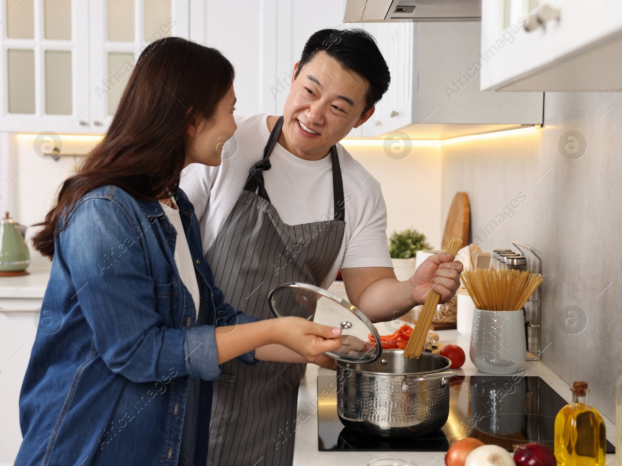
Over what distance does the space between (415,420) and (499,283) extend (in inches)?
18.2

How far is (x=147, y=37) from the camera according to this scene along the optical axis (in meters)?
2.56

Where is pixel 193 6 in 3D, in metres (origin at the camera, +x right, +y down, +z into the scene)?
(-0.50, -0.96, 2.53)

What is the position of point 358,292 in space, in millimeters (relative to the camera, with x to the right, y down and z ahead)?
(114, 143, 1432)

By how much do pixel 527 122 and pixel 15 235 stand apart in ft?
6.98

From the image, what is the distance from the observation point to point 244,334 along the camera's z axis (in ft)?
2.89

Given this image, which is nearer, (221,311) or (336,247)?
(221,311)

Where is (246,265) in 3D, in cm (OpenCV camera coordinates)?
(-14, 7, 127)

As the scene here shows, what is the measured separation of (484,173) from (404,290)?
0.89 m

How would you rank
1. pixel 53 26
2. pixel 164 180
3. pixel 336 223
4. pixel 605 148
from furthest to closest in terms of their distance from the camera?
pixel 53 26 → pixel 336 223 → pixel 605 148 → pixel 164 180

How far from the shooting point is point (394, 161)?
9.84 feet

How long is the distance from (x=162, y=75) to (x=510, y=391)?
2.94 feet

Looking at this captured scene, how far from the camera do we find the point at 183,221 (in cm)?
111

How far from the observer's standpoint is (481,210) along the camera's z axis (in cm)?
211

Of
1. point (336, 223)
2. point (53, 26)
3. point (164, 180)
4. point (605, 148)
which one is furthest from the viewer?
point (53, 26)

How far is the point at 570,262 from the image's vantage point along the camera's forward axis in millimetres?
1287

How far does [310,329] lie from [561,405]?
57 centimetres

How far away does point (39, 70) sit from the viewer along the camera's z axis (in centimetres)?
254

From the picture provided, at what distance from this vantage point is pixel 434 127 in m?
1.84

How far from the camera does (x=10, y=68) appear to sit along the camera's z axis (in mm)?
2562

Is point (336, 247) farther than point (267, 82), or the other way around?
point (267, 82)

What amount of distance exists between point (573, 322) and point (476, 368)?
243 millimetres

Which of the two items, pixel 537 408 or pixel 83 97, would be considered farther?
pixel 83 97
